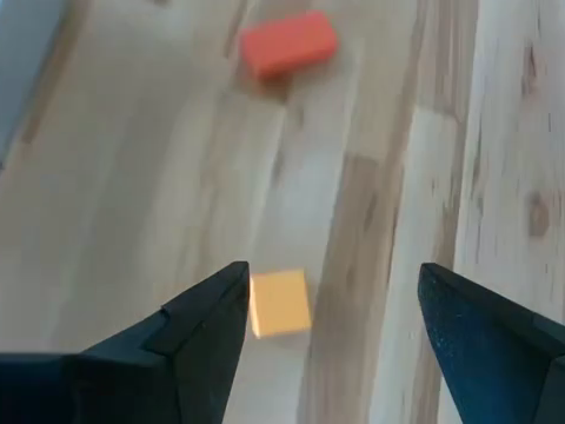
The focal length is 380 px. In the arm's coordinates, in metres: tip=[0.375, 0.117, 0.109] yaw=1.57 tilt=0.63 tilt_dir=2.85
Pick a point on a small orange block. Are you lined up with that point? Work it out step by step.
Small orange block: at (279, 302)
Where the gripper would land if lowered vertically: (292, 296)
Error right in the image ≈ -0.007 m
Error up in the image ≈ -0.003 m
Image right, in the arm's axes = (cos(yaw), sin(yaw)) = (cos(1.57), sin(1.57)) = (0.001, 1.000)
Image up, in the arm's axes = (-sin(yaw), cos(yaw)) = (-1.000, 0.001)
Move = error right × image right + error up × image up = -0.007 × (0.001, 1.000) + (-0.003) × (-1.000, 0.001) = (0.003, -0.007) m
New position = tip + move = (0.375, 0.117) + (0.003, -0.007) = (0.378, 0.110) m
Distance to move = √(0.003² + (-0.007)²) = 0.008 m
Lined up (within 0.02 m)? 0.008 < 0.02, so yes
